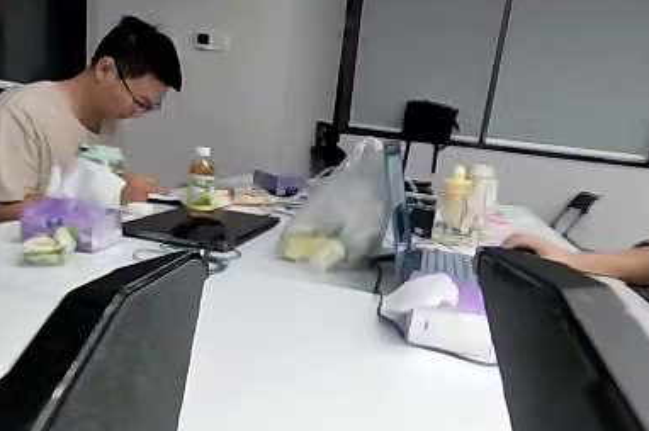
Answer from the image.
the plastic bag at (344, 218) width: 15cm
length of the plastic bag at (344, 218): 22cm
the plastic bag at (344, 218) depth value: 90cm
